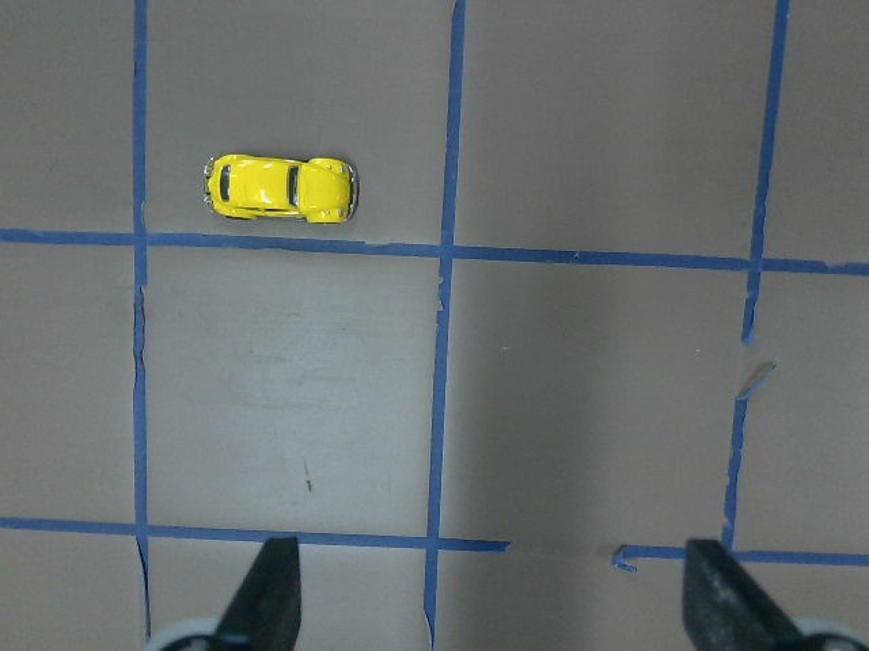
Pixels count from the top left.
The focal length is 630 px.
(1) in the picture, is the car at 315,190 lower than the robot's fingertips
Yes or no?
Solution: No.
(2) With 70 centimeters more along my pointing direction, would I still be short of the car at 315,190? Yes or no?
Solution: No.
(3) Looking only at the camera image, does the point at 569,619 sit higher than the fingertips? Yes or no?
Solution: No.
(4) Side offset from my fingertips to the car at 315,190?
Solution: About 10.3 centimeters to the left, I think.
